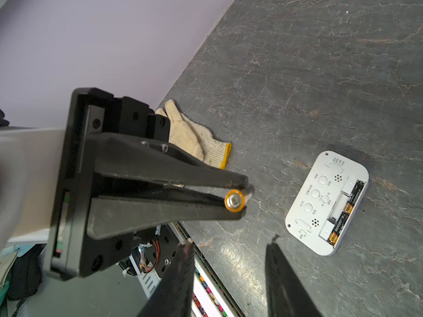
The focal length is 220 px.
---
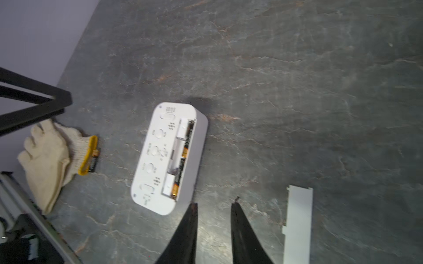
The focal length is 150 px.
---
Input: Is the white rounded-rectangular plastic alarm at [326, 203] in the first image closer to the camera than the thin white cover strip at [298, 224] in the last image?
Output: No
